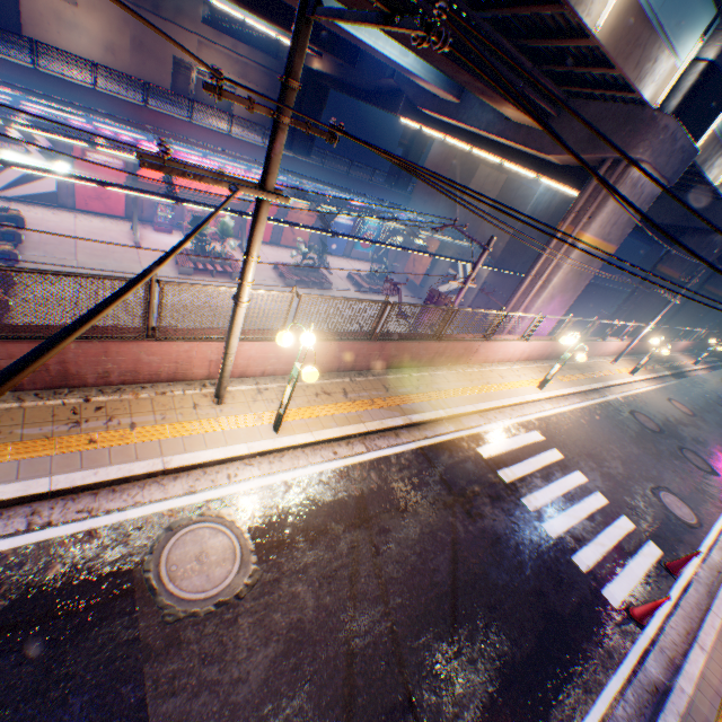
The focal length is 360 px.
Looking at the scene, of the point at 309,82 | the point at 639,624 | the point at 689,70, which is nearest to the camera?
the point at 639,624

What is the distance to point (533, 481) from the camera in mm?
9367

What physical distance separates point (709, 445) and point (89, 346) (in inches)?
902

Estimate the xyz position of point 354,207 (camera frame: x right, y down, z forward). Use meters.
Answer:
(-0.48, -12.00, 28.12)

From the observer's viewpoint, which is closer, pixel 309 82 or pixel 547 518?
pixel 547 518

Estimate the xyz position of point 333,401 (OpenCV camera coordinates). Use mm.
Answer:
(-657, 952, 8578)

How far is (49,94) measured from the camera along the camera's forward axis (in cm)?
1947

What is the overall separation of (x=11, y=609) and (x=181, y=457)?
2.46 metres

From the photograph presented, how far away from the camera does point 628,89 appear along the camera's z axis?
12188mm

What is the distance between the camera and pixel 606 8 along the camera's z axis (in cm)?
909

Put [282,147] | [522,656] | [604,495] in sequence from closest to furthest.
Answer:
[282,147] → [522,656] → [604,495]

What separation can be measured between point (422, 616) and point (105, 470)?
5312mm

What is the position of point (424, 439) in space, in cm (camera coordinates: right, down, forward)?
(160, 197, 906)

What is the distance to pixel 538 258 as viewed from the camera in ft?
51.8

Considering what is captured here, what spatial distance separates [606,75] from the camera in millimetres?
12141

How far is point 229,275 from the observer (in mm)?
24281

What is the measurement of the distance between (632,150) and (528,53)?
16.4 feet

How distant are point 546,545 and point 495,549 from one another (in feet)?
4.81

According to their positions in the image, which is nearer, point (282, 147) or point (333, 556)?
point (282, 147)

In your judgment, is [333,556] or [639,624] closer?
[333,556]

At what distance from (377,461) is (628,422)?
501 inches

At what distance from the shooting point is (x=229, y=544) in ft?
17.7

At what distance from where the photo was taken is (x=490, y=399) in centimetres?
1149
